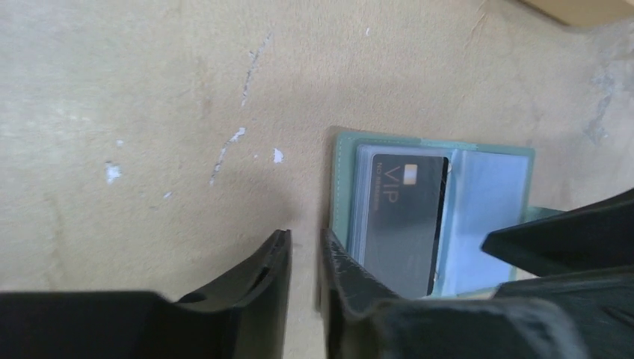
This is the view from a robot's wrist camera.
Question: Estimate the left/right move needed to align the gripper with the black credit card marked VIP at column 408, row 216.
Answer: Best guess: 5.6 cm right.

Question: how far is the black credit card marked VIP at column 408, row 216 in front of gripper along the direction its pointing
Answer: Approx. 2.6 cm.

